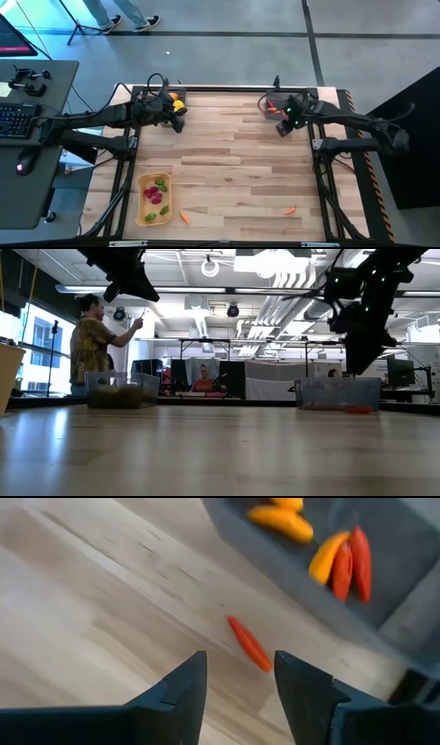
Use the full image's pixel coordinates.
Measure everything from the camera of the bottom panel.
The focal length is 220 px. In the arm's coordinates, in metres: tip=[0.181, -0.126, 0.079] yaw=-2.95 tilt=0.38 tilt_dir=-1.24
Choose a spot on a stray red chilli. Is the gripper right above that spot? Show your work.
Stray red chilli: pixel (249, 643)
Where the gripper would land: (242, 646)
Offset right in the picture ≈ 0.004 m
Offset up in the picture ≈ 0.002 m
Picture right, in the arm's axes = (cos(yaw), sin(yaw)) = (cos(-2.95), sin(-2.95)) = (-0.982, -0.190)
Picture up, in the arm's axes = (-sin(yaw), cos(yaw)) = (0.190, -0.982)
Move = offset right · picture right + offset up · picture up = 0.004 · (-0.982, -0.190) + 0.002 · (0.190, -0.982) = (-0.004, -0.003) m
New position = tip + move = (0.181, -0.126) + (-0.004, -0.003) = (0.177, -0.129) m
Length of the move = √((-0.004)² + (-0.003)²) = 0.005 m
Lined up (within 0.02 m)? 0.005 < 0.02, so yes
